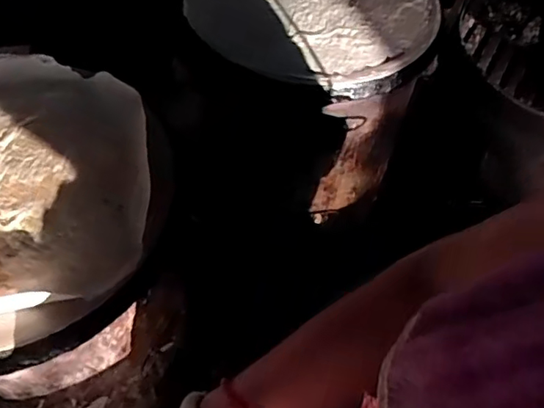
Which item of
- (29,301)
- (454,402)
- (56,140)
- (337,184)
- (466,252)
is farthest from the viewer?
(337,184)

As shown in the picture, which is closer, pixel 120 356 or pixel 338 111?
pixel 120 356

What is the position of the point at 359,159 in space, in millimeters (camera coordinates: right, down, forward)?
(154, -79, 988)

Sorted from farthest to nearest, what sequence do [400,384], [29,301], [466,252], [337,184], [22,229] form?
[337,184] → [22,229] → [29,301] → [466,252] → [400,384]

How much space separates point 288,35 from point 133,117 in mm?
292

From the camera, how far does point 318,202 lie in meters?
1.051

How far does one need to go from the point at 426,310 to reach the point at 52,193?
46.4cm

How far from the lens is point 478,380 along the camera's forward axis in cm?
23.7

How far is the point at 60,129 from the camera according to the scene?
67.5cm

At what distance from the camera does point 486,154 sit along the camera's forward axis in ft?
3.768

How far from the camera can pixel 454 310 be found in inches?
11.42

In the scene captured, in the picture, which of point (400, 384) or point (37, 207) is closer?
point (400, 384)

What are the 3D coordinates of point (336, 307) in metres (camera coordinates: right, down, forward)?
(0.051, 0.081, 0.455)

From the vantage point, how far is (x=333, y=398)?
16.66 inches

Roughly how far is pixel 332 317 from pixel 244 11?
0.558 metres

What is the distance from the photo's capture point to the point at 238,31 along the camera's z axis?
810 millimetres

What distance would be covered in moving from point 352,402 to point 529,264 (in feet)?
0.683

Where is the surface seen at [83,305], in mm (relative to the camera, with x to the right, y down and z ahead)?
(-189, 101, 567)

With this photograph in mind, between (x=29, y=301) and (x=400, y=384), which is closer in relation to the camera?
(x=400, y=384)

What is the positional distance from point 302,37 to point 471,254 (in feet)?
1.768

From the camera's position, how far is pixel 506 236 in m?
0.360

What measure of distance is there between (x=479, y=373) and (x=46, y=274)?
1.515 ft

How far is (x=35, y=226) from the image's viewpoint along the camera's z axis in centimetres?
60.3
